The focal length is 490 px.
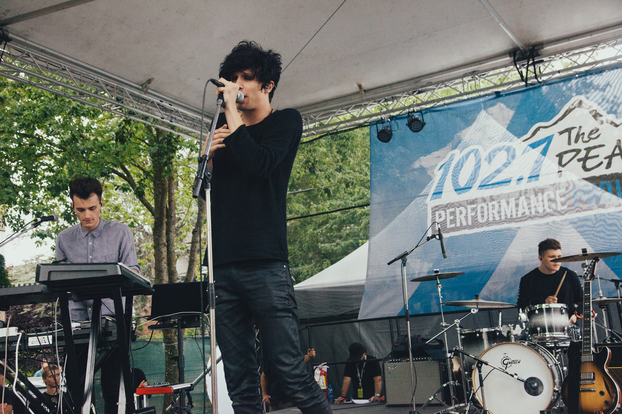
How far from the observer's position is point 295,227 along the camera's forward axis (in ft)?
56.2

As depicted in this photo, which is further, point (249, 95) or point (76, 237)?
point (76, 237)

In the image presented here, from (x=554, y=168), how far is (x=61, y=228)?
9074mm

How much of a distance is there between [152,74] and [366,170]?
1242 centimetres

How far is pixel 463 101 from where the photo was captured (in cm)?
562

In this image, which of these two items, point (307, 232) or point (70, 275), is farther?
point (307, 232)

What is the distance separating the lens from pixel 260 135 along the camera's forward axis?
6.07 feet

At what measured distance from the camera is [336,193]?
1623cm

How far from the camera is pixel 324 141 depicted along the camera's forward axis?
46.2 ft

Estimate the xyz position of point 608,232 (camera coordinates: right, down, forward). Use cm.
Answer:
(287, 25, 474)

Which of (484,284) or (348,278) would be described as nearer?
(484,284)

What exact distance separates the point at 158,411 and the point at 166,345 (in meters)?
2.07

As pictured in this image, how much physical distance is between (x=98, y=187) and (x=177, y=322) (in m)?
1.55

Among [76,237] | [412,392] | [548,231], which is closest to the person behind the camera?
[76,237]

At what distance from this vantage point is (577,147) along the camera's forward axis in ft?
16.2

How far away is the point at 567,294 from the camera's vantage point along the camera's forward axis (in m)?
4.57

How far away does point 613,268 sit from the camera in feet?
15.2

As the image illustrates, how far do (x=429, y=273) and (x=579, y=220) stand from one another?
62.2 inches

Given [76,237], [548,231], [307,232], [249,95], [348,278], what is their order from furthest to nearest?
[307,232] → [348,278] → [548,231] → [76,237] → [249,95]

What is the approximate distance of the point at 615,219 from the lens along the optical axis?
4.71 metres

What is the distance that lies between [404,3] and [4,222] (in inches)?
337

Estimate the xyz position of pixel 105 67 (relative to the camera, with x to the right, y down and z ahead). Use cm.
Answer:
(-208, -141, 498)

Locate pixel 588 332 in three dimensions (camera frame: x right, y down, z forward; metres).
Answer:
(2.00, 0.91, 3.55)
